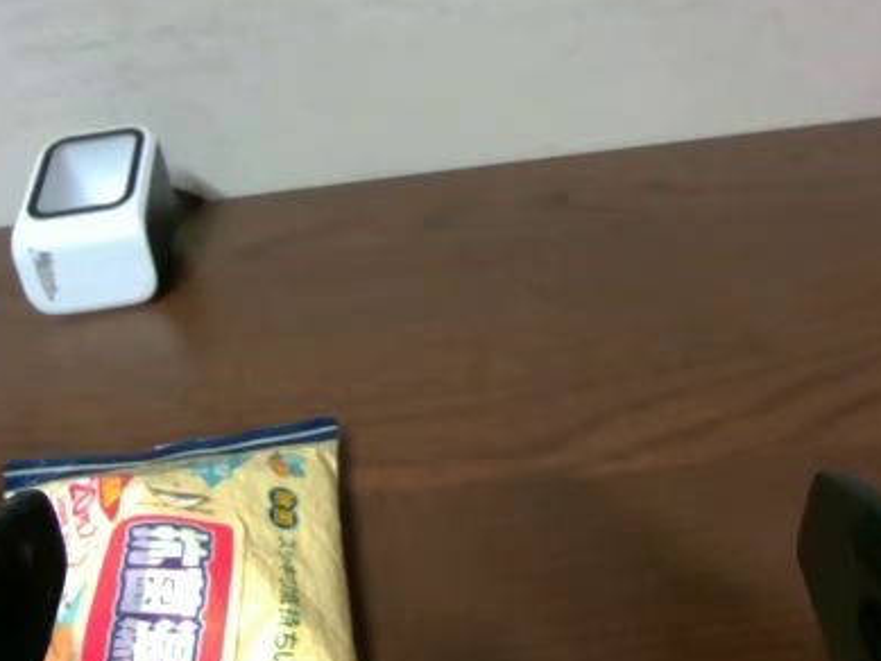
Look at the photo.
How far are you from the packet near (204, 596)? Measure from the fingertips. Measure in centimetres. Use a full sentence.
Distance from the claw tips to the packet near (204, 596) is estimated at 16.7 cm.
